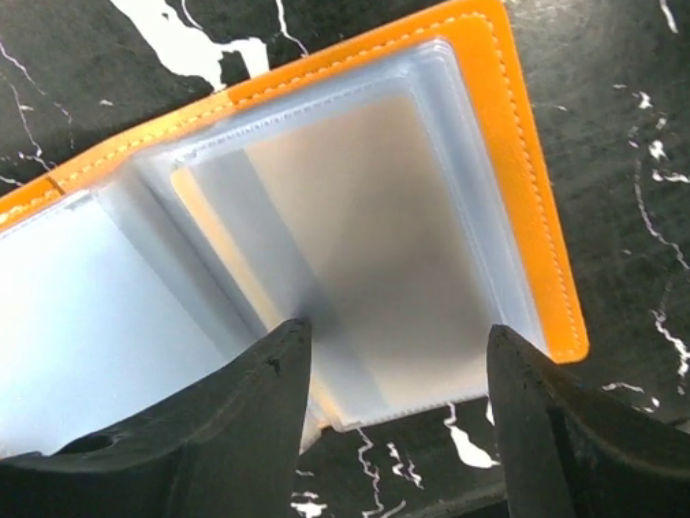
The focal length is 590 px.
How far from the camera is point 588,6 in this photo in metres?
0.12

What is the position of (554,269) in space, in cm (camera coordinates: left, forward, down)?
(-5.3, 14.4, 0.3)

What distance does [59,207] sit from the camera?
0.416 ft

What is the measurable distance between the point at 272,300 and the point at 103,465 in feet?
0.28

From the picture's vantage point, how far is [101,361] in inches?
5.46

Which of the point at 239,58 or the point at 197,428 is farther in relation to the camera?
the point at 239,58

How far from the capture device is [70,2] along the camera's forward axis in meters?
0.12

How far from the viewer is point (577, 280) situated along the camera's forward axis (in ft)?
0.51

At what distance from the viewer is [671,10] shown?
0.12 meters

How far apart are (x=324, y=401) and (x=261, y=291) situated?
42mm

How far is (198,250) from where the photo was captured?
0.14m

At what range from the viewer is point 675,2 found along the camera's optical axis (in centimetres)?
11.5

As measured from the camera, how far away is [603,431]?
3.02 inches

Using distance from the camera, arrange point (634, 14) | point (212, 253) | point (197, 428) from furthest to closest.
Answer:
point (212, 253)
point (634, 14)
point (197, 428)

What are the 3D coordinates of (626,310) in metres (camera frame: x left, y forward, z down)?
(-0.081, 0.161, 0.015)

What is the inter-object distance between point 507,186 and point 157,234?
0.256ft

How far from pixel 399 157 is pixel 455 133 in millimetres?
13

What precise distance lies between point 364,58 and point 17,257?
0.266ft

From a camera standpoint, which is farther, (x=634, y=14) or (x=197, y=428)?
(x=634, y=14)

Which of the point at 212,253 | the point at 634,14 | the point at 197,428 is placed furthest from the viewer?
the point at 212,253

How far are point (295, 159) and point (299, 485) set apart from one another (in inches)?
5.05

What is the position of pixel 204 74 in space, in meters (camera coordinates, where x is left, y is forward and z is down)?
(0.029, 0.126, -0.038)

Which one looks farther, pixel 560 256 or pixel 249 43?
pixel 560 256
